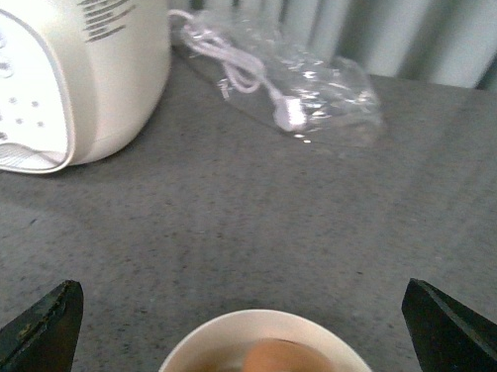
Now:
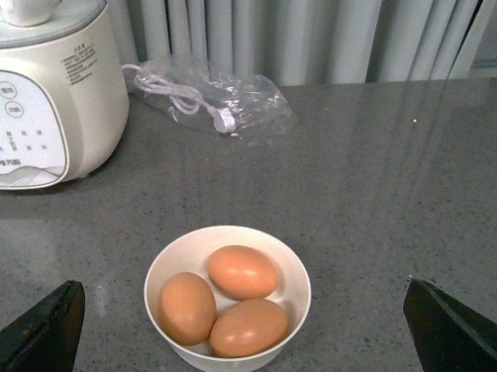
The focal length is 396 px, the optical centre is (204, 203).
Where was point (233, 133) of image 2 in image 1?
[299, 133]
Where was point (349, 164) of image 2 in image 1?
[449, 212]
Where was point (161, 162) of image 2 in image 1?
[199, 158]
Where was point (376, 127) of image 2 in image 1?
[487, 159]
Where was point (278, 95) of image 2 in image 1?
[368, 93]
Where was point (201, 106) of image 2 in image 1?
[262, 85]
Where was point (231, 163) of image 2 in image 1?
[290, 178]
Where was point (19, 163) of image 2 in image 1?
[5, 138]
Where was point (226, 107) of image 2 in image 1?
[296, 97]
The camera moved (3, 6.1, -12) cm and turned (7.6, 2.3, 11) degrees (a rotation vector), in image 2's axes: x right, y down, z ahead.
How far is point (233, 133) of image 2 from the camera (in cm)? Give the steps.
Match in image 1: (299, 133)
Lens distortion: small
With the camera's turn undone = (299, 133) rotated by (-7.6, -2.3, -11) degrees = (271, 171)
Shift in x = 271 - 233 = 38 px
Pixels from centre = 271 - 204 = 67 px
Depth = (focal length · move right - pixels from centre · move ahead) / shift = (396 · 3 - 67 · (-12)) / 38 = (1188 - (-804)) / 38 = 1992 / 38 = 52.4 cm
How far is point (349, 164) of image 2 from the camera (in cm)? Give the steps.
Match in image 1: (449, 212)
Lens distortion: small
With the camera's turn undone = (449, 212) rotated by (-7.6, -2.3, -11) degrees = (431, 219)
Shift in x = 431 - 349 = 82 px
Pixels from centre = 431 - 204 = 227 px
Depth = (focal length · move right - pixels from centre · move ahead) / shift = (396 · 3 - 227 · (-12)) / 82 = (1188 - (-2724)) / 82 = 3912 / 82 = 47.7 cm
